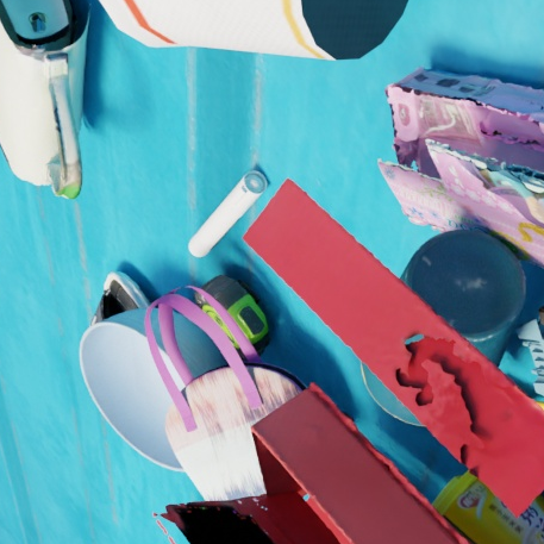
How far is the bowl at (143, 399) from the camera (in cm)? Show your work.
Edges: (187, 319), (132, 448)
True size ~ 12.1 cm
Size in the image = sqrt((187 - 132)**2 + (448 - 319)**2) = 140 px
Focal length ~ 1090 px
Distance = focal length * true size / size in the image = 1090 * 12.1 / 140 = 94.2 cm
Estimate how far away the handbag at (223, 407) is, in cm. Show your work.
Edges: (195, 286), (240, 499)
True size ~ 16.3 cm
Size in the image = sqrt((240 - 195)**2 + (499 - 286)**2) = 218 px
Distance = focal length * true size / size in the image = 1090 * 16.3 / 218 = 81.5 cm
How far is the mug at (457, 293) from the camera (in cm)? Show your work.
Edges: (488, 233), (405, 422)
True size ~ 10.9 cm
Size in the image = sqrt((488 - 405)**2 + (422 - 233)**2) = 206 px
Distance = focal length * true size / size in the image = 1090 * 10.9 / 206 = 57.7 cm
